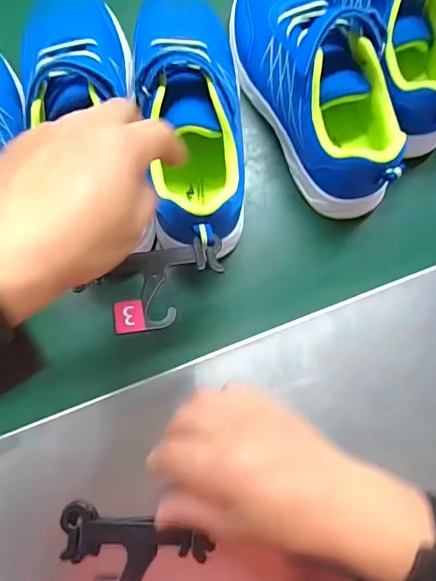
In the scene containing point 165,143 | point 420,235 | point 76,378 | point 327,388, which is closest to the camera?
point 165,143

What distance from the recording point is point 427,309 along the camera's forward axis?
38.1 cm

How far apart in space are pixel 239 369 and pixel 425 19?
0.35 meters

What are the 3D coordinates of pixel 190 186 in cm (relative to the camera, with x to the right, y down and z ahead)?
(-2.3, -8.9, 38.5)

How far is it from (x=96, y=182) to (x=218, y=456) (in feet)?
0.51

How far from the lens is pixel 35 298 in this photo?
7.04 inches

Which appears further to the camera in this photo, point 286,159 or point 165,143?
point 286,159

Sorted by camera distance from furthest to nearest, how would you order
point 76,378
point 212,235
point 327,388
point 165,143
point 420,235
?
point 420,235 → point 76,378 → point 327,388 → point 212,235 → point 165,143

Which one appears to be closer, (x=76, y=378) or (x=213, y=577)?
(x=213, y=577)

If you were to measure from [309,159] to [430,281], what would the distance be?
0.14m

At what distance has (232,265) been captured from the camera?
404 mm

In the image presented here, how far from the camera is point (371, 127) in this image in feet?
1.29

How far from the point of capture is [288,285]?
1.355 feet

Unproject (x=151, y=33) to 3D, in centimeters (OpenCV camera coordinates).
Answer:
(-5.7, -22.1, 38.9)

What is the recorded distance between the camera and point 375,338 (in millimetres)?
365

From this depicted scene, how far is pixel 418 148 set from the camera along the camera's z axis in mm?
422

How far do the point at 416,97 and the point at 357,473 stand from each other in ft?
0.96

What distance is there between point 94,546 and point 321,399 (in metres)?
0.19

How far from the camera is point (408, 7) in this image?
1.334ft

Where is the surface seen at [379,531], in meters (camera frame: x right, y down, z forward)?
(0.083, 0.125, 0.235)

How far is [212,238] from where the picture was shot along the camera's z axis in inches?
12.59

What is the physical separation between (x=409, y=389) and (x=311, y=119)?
0.752 feet
